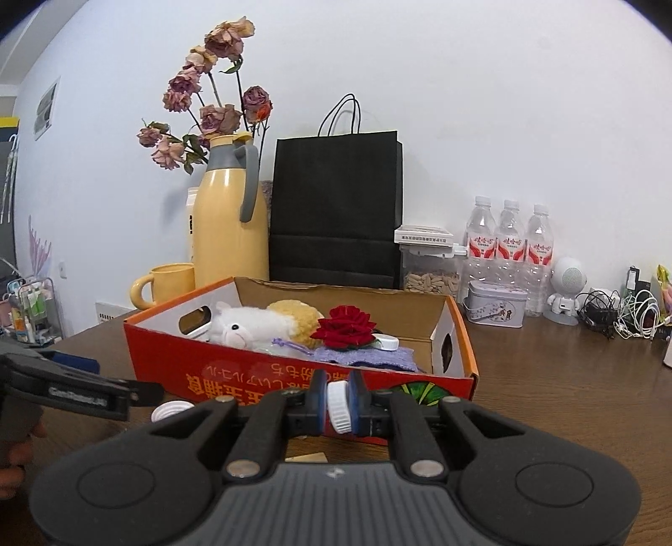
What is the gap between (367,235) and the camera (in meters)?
0.55

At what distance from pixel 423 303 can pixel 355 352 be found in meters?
0.17

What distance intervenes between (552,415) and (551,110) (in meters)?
0.63

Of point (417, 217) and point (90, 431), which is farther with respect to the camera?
point (417, 217)

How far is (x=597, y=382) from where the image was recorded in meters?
0.29

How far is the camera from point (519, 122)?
1.635ft

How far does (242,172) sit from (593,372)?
624mm

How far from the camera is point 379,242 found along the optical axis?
1.792 feet

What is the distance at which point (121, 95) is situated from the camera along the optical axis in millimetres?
782

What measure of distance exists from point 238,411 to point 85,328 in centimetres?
162.1

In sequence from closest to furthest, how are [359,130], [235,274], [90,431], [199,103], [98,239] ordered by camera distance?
[90,431], [235,274], [359,130], [199,103], [98,239]

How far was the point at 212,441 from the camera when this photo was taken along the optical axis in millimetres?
67

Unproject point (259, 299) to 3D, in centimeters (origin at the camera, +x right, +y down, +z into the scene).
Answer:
(-12.0, -0.6, 47.4)

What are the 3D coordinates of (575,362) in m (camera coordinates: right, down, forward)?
(0.348, 0.086, 0.351)

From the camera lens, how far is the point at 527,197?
1.771 feet

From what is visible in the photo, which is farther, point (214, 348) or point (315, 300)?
point (315, 300)

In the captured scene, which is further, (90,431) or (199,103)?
(199,103)

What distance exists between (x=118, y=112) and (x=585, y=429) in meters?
1.49

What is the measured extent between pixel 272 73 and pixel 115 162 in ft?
2.30

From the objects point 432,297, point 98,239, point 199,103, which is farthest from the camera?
point 98,239

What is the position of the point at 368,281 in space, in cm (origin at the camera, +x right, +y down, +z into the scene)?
(5.8, -4.0, 57.1)

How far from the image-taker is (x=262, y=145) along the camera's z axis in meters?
0.68

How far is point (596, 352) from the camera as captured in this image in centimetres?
37.5
